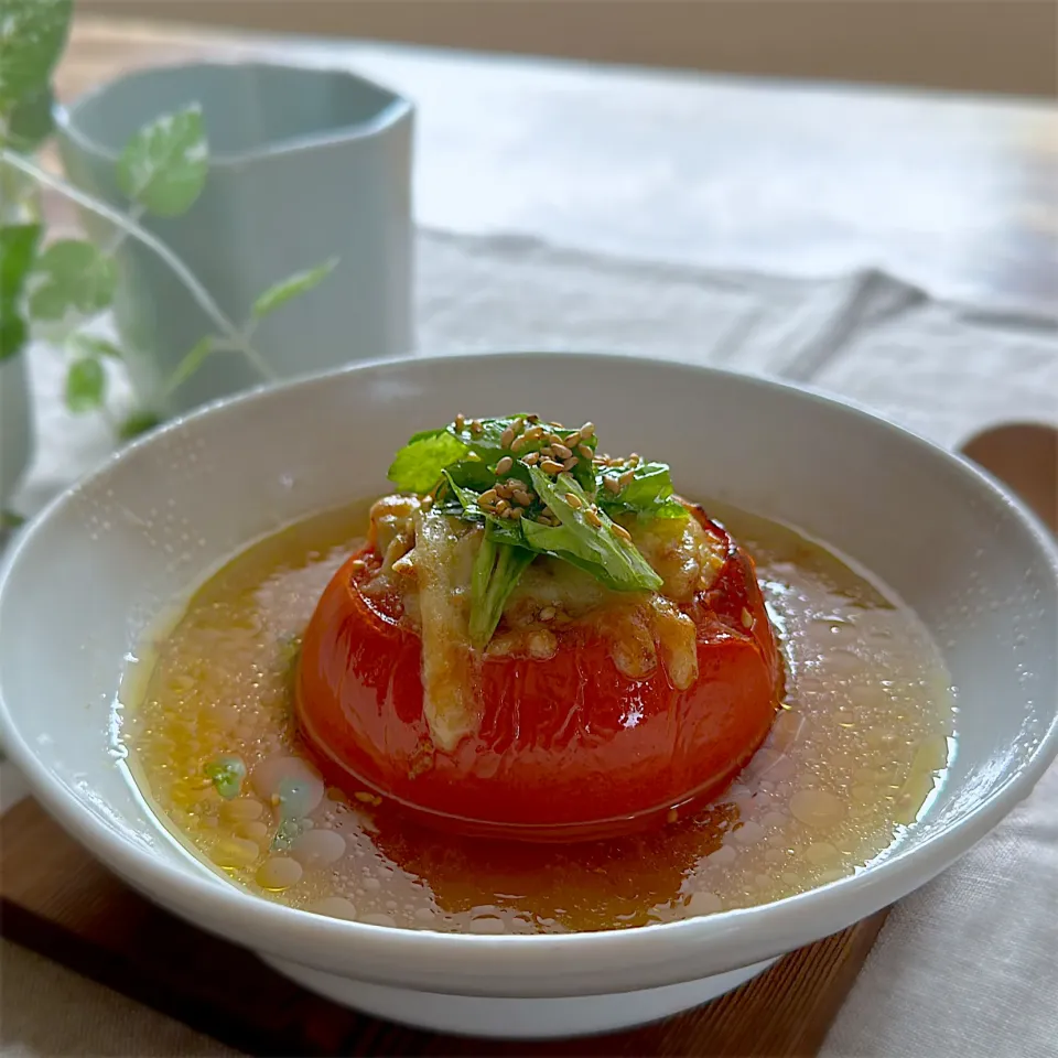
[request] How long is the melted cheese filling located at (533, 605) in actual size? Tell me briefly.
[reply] Around 2.2 in long.
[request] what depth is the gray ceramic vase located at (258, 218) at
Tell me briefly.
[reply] Its depth is about 17.3 in.
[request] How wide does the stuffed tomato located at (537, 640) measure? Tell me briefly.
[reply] I'd put it at 3.0 in.
